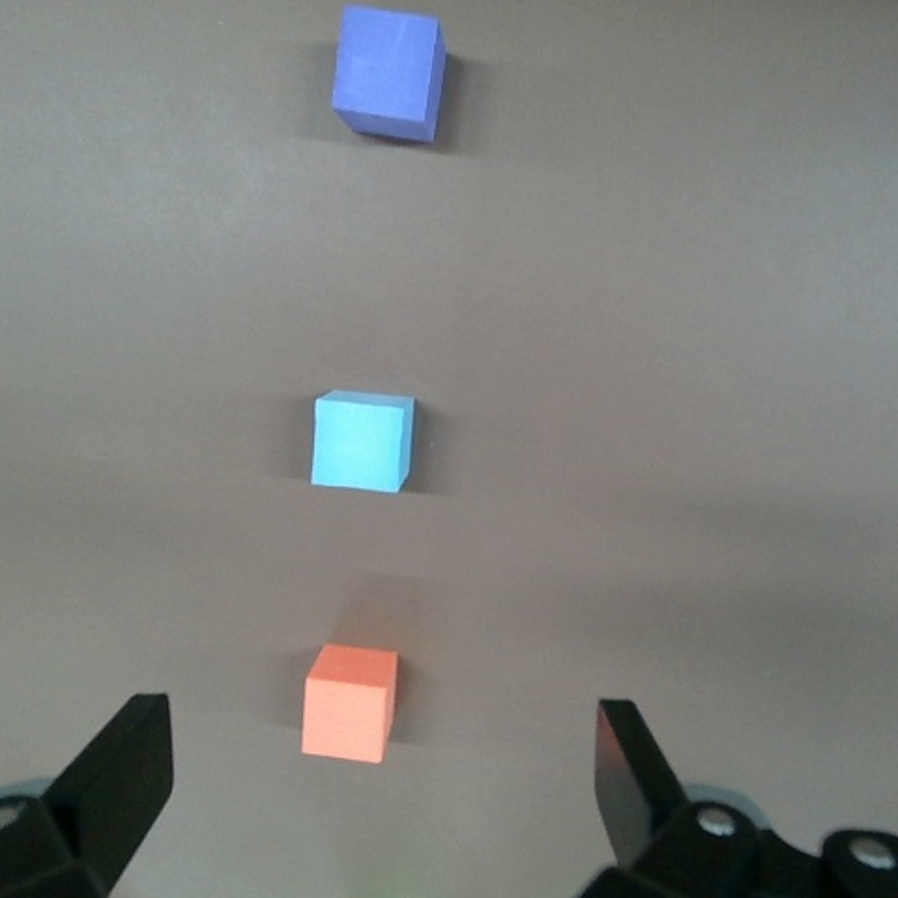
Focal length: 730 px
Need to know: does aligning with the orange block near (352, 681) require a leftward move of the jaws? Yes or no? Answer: Yes.
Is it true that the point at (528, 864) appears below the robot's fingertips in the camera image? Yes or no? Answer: Yes.
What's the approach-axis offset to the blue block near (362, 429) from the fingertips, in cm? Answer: 33.5cm.
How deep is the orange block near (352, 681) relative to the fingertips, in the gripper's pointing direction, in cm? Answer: 36.6cm.
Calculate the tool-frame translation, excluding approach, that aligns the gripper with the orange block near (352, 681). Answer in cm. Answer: Left: 5.1cm and down: 15.7cm.
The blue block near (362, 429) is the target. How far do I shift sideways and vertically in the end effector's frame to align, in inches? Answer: Left: 1.5in and up: 1.4in.
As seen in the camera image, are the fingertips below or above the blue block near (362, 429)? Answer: Below.
